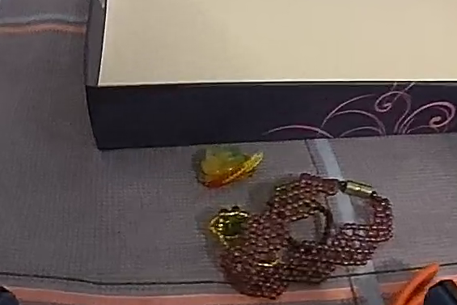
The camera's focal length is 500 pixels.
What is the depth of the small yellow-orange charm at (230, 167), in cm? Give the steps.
Real span ≈ 2.2 cm
Opposite edges: (196, 167), (257, 167)
Apparent span = 257 - 196 = 61 px
Distance = focal length · real span / apparent span = 500 · 2.2 / 61 = 18.0 cm
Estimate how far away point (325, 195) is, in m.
0.18
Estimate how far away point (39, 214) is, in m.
0.17
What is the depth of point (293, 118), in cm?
18.9
